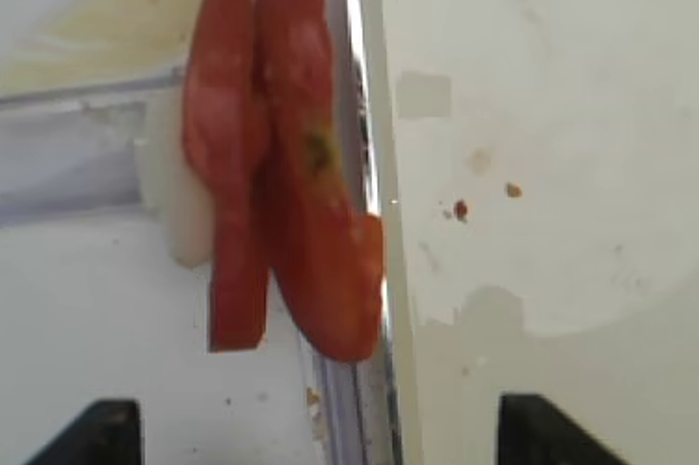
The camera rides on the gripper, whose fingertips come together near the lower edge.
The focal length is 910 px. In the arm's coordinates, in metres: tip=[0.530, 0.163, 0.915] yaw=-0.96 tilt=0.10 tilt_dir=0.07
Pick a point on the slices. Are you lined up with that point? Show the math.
Slices: pixel (277, 157)
Where the gripper would land: (296, 271)
Offset right in the image ≈ -0.004 m
Offset up in the image ≈ 0.024 m
Image right, in the arm's axes = (cos(yaw), sin(yaw)) = (cos(-0.96), sin(-0.96)) = (0.574, -0.819)
Image up, in the arm's axes = (-sin(yaw), cos(yaw)) = (0.819, 0.574)
Move = offset right × image right + offset up × image up = -0.004 × (0.574, -0.819) + 0.024 × (0.819, 0.574) = (0.017, 0.017) m
Target = tip + move = (0.530, 0.163) + (0.017, 0.017) = (0.547, 0.180) m
Length of the move = √(0.017² + 0.017²) = 0.024 m
Lined up (within 0.02 m)? 0.024 ≥ 0.02, so no
